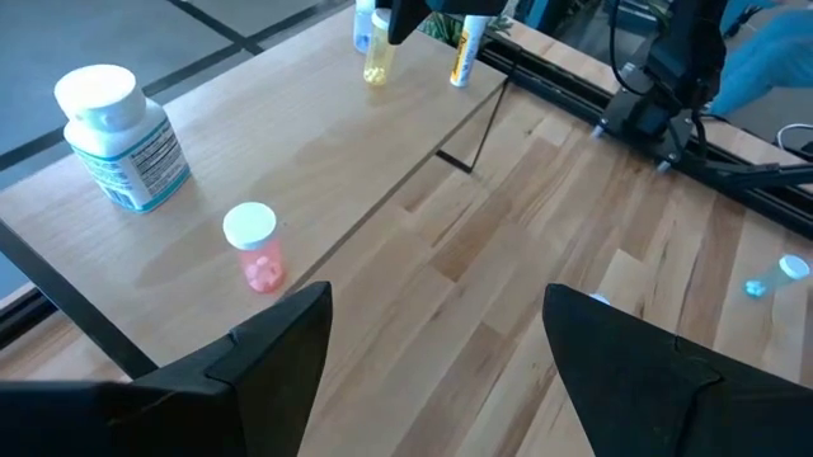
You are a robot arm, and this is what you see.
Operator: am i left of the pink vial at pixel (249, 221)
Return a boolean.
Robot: False
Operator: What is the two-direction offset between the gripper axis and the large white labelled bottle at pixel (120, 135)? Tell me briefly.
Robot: 17.5 cm left and 2.8 cm up, then it's aligned.
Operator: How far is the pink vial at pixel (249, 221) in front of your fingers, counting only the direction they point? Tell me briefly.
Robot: Estimated 10.4 cm.
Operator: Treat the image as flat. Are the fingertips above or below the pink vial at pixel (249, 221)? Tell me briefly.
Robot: The fingertips appear below the pink vial at pixel (249, 221) in the image.
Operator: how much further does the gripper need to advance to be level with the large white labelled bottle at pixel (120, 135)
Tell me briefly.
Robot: Roughly 14.0 cm ahead of the tips.
